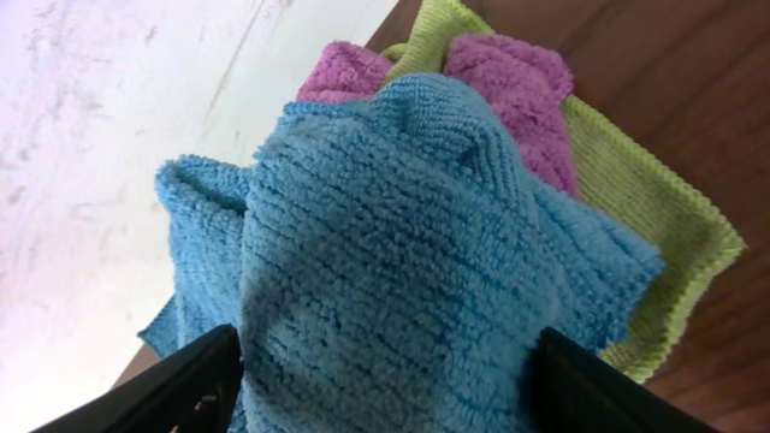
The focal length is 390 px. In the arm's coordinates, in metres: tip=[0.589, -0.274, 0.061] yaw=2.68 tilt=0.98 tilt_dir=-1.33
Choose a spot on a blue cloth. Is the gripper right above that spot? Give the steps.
Blue cloth: pixel (389, 254)
Spot straight below the gripper: (380, 358)
Gap right in the picture ≈ 0.012 m
Gap up in the picture ≈ 0.023 m
Picture right, in the arm's axes = (cos(yaw), sin(yaw)) = (cos(2.68), sin(2.68)) = (-0.895, 0.445)
Picture up, in the arm's axes = (-sin(yaw), cos(yaw)) = (-0.445, -0.895)
Move = gap right × picture right + gap up × picture up = 0.012 × (-0.895, 0.445) + 0.023 × (-0.445, -0.895) = (-0.021, -0.015) m
Goal = tip + move = (0.589, -0.274) + (-0.021, -0.015) = (0.568, -0.289) m
Distance to move = √((-0.021)² + (-0.015)²) = 0.026 m
Lined up (within 0.02 m)? 0.026 ≥ 0.02, so no
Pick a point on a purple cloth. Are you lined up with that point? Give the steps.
Purple cloth: pixel (514, 71)
Spot straight below the gripper: (380, 358)
Gap right in the picture ≈ 0.021 m
Gap up in the picture ≈ 0.092 m
Picture right, in the arm's axes = (cos(yaw), sin(yaw)) = (cos(2.68), sin(2.68)) = (-0.895, 0.445)
Picture up, in the arm's axes = (-sin(yaw), cos(yaw)) = (-0.445, -0.895)
Move = gap right × picture right + gap up × picture up = 0.021 × (-0.895, 0.445) + 0.092 × (-0.445, -0.895) = (-0.060, -0.073) m
Goal = tip + move = (0.589, -0.274) + (-0.060, -0.073) = (0.529, -0.347) m
Distance to move = √((-0.060)² + (-0.073)²) = 0.094 m
Lined up (within 0.02 m)? 0.094 ≥ 0.02, so no
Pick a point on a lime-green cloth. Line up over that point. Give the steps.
Lime-green cloth: pixel (632, 187)
Spot straight below the gripper: (380, 358)
Gap right in the picture ≈ 0.046 m
Gap up in the picture ≈ 0.050 m
Picture right, in the arm's axes = (cos(yaw), sin(yaw)) = (cos(2.68), sin(2.68)) = (-0.895, 0.445)
Picture up, in the arm's axes = (-sin(yaw), cos(yaw)) = (-0.445, -0.895)
Move = gap right × picture right + gap up × picture up = 0.046 × (-0.895, 0.445) + 0.050 × (-0.445, -0.895) = (-0.063, -0.024) m
Goal = tip + move = (0.589, -0.274) + (-0.063, -0.024) = (0.526, -0.298) m
Distance to move = √((-0.063)² + (-0.024)²) = 0.067 m
Already lined up (within 0.02 m)? 0.067 ≥ 0.02, so no
